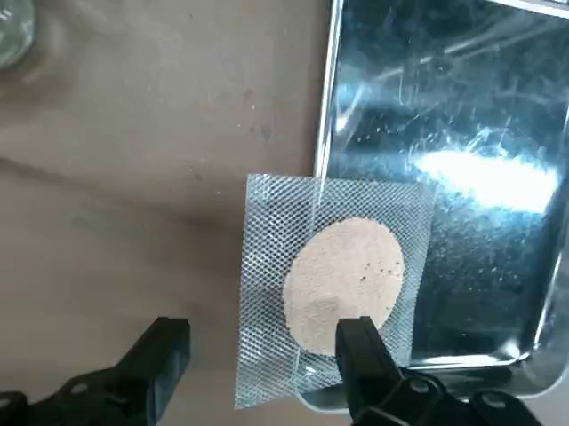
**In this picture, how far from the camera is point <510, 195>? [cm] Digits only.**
22.9

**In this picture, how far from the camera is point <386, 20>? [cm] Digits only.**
18.6

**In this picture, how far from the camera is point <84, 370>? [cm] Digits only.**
19.4

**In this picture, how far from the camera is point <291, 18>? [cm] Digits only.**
17.7

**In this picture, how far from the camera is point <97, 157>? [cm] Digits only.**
17.2

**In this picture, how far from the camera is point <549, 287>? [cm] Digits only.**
25.0

